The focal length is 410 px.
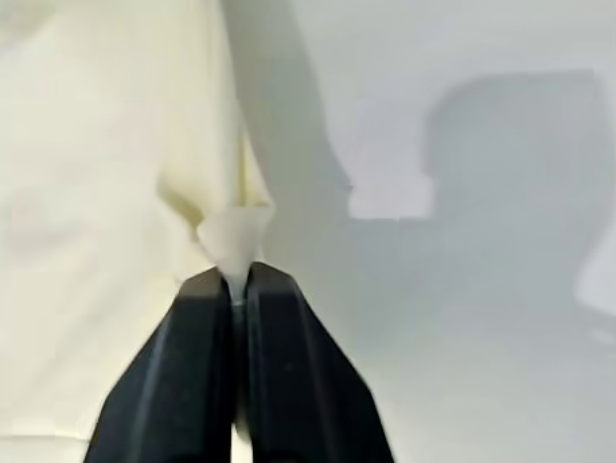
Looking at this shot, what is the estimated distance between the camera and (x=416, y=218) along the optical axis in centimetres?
12.7

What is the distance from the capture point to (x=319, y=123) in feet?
0.470

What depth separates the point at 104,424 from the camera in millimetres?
56

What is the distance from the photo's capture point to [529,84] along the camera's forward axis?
0.123 meters

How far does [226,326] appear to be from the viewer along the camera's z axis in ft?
0.228

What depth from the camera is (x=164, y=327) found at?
66 millimetres

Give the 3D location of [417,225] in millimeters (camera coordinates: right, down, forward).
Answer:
(33, -2, 126)

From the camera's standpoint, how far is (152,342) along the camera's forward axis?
0.064 meters

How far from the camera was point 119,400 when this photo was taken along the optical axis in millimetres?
58

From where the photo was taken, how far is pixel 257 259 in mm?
91

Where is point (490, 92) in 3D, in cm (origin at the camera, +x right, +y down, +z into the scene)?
(5.2, -3.9, 12.7)
